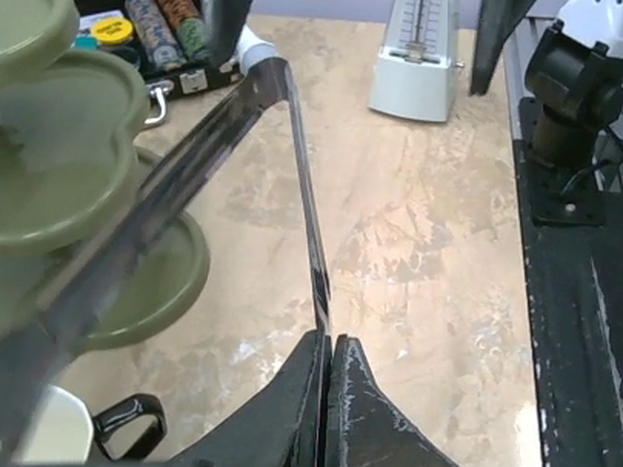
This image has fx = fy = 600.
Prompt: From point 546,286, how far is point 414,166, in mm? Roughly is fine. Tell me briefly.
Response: Around 195 mm.

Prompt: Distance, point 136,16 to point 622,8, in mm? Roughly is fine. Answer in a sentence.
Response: The distance is about 579 mm.

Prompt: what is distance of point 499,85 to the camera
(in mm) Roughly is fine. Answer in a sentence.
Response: It's 731 mm away.

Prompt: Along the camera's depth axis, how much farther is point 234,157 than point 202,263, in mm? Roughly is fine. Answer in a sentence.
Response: My estimate is 107 mm.

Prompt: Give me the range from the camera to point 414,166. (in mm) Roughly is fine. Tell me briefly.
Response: 639 mm.

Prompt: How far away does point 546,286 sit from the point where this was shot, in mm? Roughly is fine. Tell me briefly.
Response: 523 mm or so.

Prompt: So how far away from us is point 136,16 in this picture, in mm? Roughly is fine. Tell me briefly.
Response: About 791 mm.

